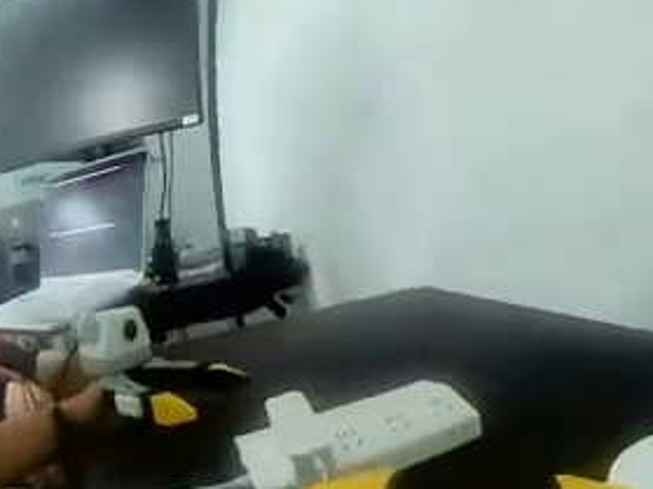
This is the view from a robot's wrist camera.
Query: Depth-wise, the spot at pixel (216, 211) or the spot at pixel (534, 310): which comes first?
Result: The spot at pixel (534, 310)
Query: How far off is the spot at pixel (352, 218) from whoever took this picture? Give it in millimeters.
Result: Around 1344 millimetres
Query: Let me know whether the spot at pixel (394, 143) is farther from the camera than 1700 millimetres.
Result: No
Query: Does the spot at pixel (282, 279) or the spot at pixel (359, 15) sit farther from the camera?
Result: The spot at pixel (282, 279)
